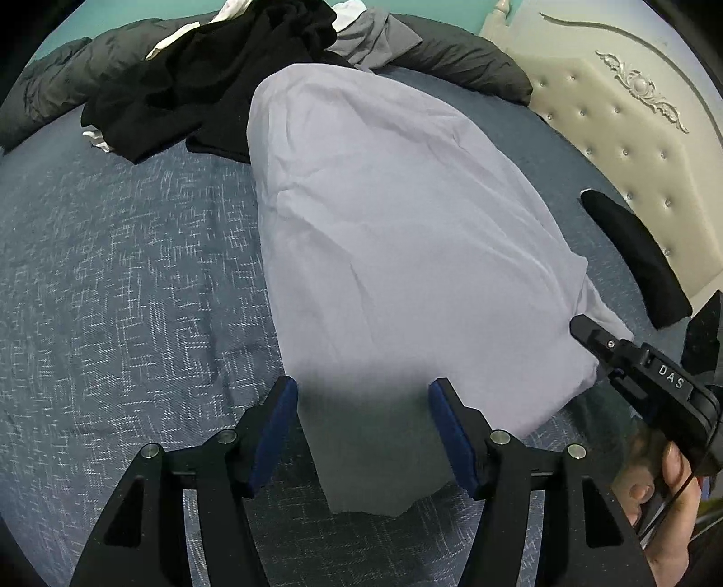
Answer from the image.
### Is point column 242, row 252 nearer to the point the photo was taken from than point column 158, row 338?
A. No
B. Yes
A.

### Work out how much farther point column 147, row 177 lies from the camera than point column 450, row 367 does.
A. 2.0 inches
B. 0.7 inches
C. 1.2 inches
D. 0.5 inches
A.

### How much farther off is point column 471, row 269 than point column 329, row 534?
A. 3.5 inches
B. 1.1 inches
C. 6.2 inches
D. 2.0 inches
D.

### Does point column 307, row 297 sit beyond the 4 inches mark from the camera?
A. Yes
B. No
A.

